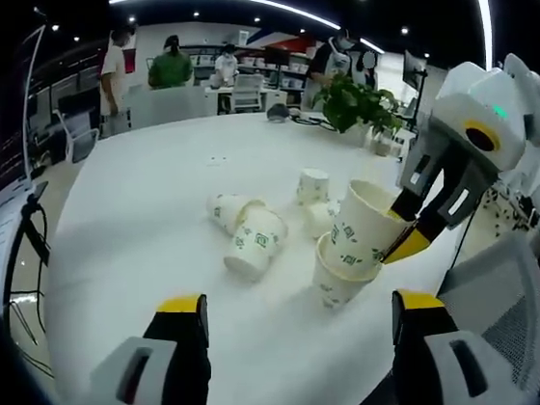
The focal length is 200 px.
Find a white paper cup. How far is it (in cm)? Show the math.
Location: (313, 186)
Endpoints: (298, 187), (328, 187)
Size in pixels = 328 - 298 = 30 px
True size: about 5.5 cm
Distance = focal length * true size / size in pixels = 200 * 5.5 / 30 = 36.7 cm
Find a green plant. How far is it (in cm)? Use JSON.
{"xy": [352, 103], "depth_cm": 71.4}
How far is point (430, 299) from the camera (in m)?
0.082
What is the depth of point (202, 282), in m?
0.245
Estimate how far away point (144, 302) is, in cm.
19.0
